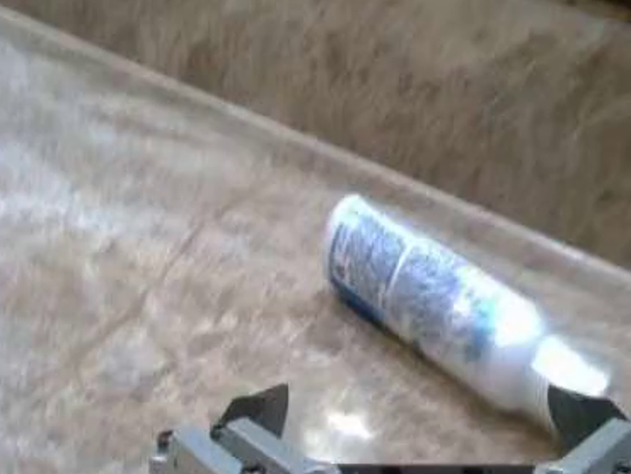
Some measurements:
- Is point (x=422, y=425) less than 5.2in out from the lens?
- no
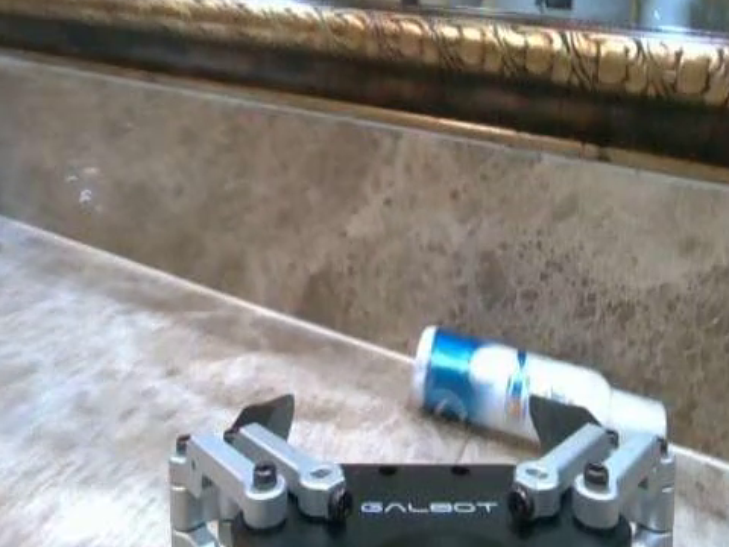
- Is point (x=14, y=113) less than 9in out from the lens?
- no
